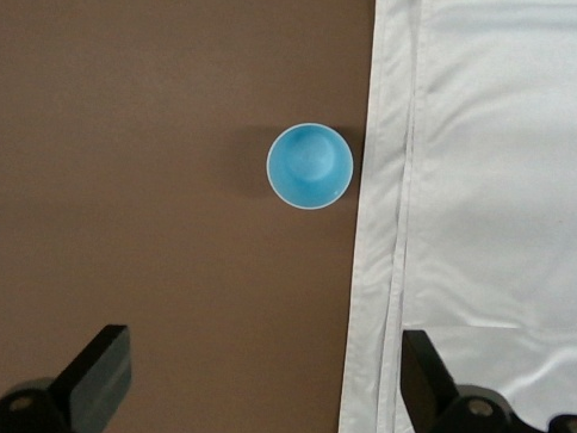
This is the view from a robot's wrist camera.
<question>Would the centre of the photo get closer to the cloth seen at x=515, y=229 if the cloth seen at x=515, y=229 were nudged slightly rightward?</question>
<answer>No.</answer>
<question>Splitting the photo down the middle, which half would be safe to throw away if the cloth seen at x=515, y=229 is needed, left or right?</question>
<answer>Left.</answer>
